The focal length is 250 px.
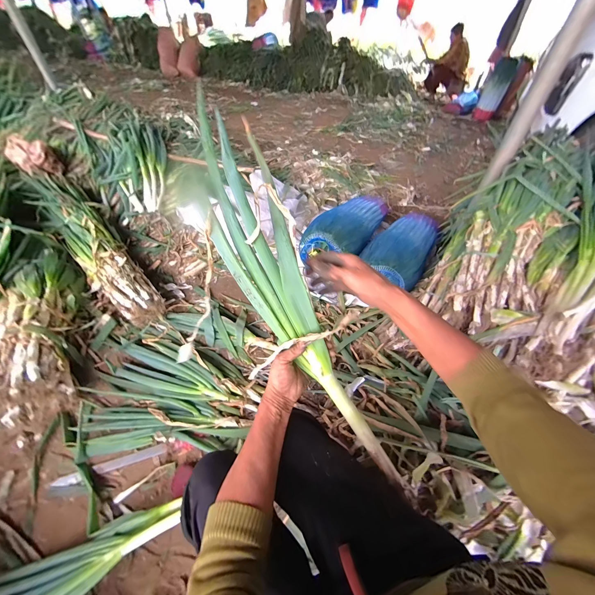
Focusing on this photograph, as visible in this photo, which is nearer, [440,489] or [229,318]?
[440,489]

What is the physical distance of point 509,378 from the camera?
13.32 inches

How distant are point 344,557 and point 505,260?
0.892 meters

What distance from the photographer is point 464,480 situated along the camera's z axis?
1.999 ft

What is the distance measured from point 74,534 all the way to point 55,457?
0.781 ft

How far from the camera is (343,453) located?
0.443 m

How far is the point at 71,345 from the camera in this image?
37.58 inches

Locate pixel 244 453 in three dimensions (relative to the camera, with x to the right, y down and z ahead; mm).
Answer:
(-78, 226, 366)

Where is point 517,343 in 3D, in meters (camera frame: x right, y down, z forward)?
(0.636, 0.133, 0.727)

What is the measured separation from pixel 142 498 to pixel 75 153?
6.193 ft

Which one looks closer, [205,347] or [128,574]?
[128,574]

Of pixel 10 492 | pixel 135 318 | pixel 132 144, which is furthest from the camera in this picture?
pixel 132 144

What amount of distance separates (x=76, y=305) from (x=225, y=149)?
42.40 inches

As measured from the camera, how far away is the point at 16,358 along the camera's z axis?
2.628 feet

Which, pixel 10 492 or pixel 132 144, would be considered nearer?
pixel 10 492

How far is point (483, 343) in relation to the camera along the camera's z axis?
0.786 metres

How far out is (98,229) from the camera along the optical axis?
3.585 feet

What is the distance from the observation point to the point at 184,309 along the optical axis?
116.4cm

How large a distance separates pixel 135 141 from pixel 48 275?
33.06 inches

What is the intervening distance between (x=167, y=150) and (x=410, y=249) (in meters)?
1.469

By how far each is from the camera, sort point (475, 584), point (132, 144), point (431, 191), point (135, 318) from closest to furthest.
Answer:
1. point (475, 584)
2. point (135, 318)
3. point (132, 144)
4. point (431, 191)

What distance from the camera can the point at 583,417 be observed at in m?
0.658

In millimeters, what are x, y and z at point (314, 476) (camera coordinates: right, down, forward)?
(27, 288, 405)
